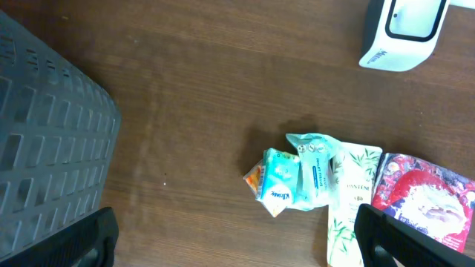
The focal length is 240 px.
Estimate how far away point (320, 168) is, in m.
0.34
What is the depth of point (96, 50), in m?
0.40
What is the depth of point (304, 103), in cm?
40.2
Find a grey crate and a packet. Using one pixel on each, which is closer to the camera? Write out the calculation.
Grey crate: at (60, 114), depth ≈ 22.7 cm
Packet: at (317, 145), depth ≈ 35.5 cm
Compare the depths: 22.7 < 35.5
Closer to the camera: grey crate
